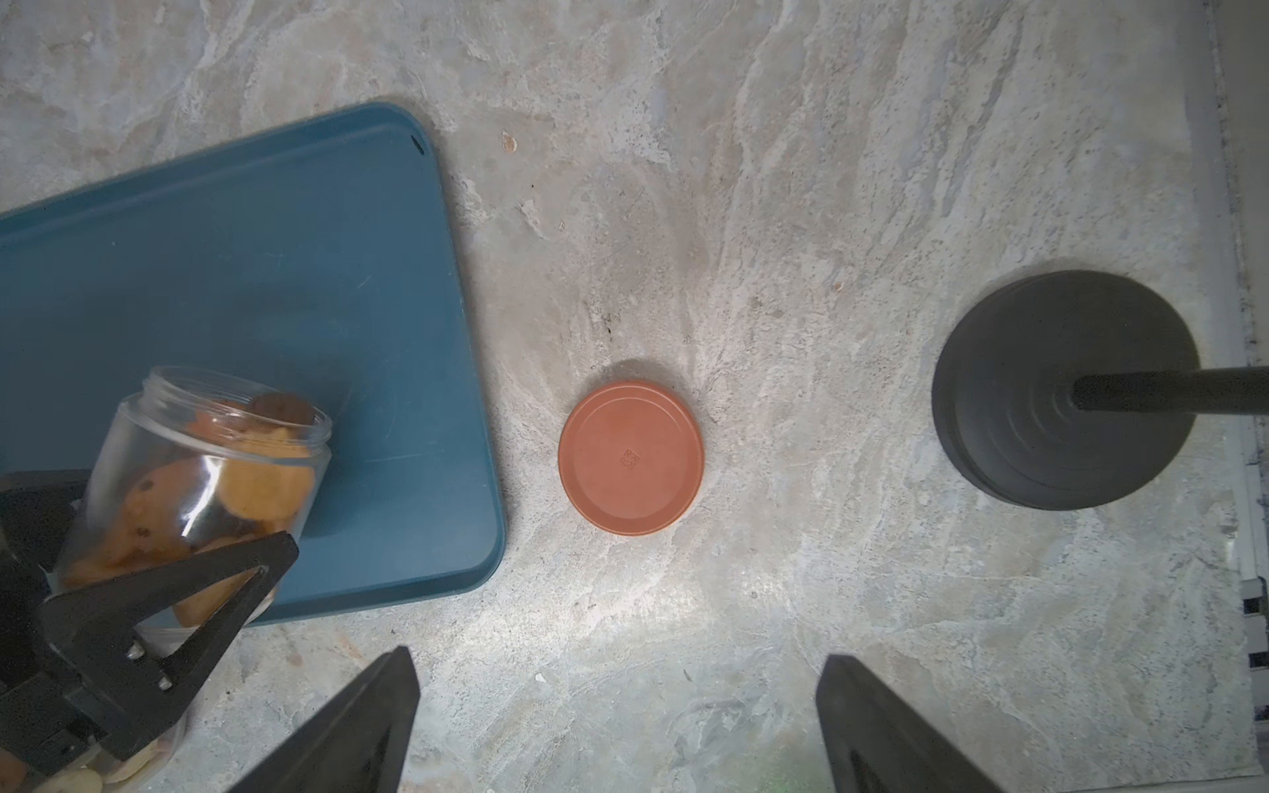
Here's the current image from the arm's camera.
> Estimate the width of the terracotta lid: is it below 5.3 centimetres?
No
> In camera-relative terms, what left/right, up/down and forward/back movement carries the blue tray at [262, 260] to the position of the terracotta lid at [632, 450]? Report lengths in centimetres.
right: 22.9; down: 10.9; back: 3.0
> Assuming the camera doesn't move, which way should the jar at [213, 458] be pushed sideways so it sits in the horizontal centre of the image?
right
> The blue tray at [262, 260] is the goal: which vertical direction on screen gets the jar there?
up
